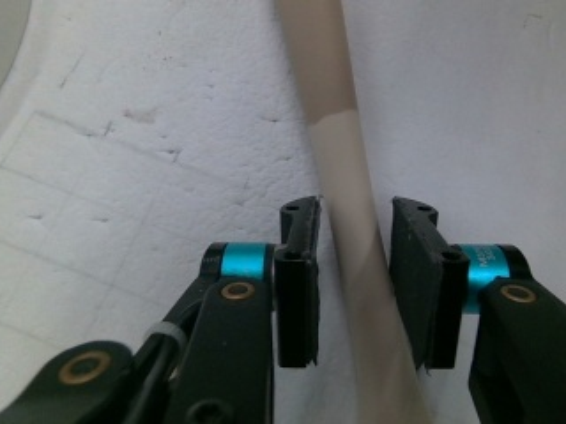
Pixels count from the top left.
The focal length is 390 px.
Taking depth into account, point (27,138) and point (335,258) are 10.2 cm apart.
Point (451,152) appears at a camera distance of 11.5 cm.
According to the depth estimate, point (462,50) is 12.4 cm from the camera.
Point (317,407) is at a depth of 10.1 cm.
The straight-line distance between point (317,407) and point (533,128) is 10.7 cm.
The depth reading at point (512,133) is 11.5 cm.
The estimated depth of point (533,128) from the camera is 11.5 cm.
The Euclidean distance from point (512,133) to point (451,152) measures 2.1 cm.
